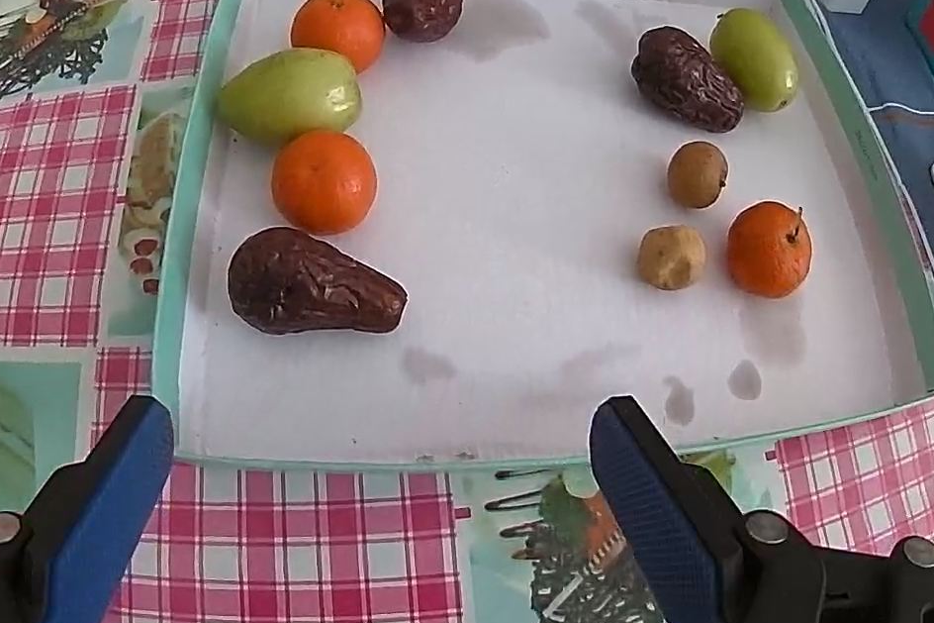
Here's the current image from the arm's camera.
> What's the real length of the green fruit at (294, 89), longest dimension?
52 millimeters
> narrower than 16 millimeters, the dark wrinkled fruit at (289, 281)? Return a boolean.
false
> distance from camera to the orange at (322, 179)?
191 millimeters
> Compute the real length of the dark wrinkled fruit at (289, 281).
50 millimeters
